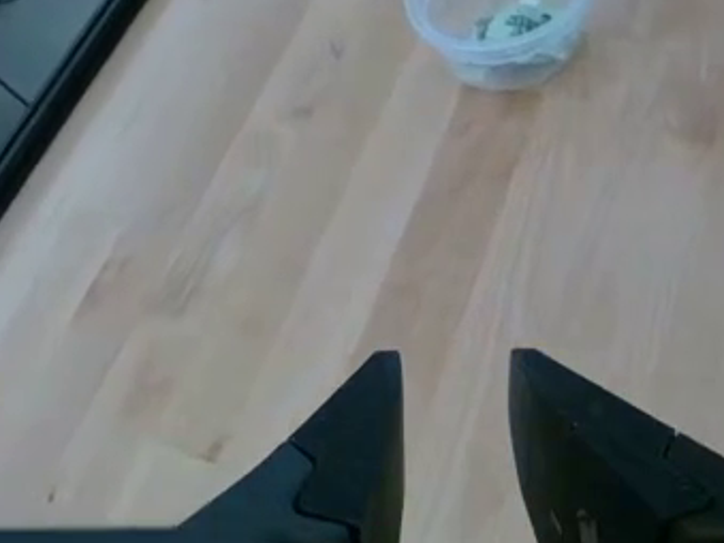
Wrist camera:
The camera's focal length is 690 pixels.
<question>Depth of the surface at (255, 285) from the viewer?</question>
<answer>~39.4 centimetres</answer>
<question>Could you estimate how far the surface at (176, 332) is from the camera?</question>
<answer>~39.9 centimetres</answer>
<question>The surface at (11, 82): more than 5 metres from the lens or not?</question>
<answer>No</answer>
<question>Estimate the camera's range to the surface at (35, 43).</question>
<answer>~229.1 centimetres</answer>
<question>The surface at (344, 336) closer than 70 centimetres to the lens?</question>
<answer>Yes</answer>
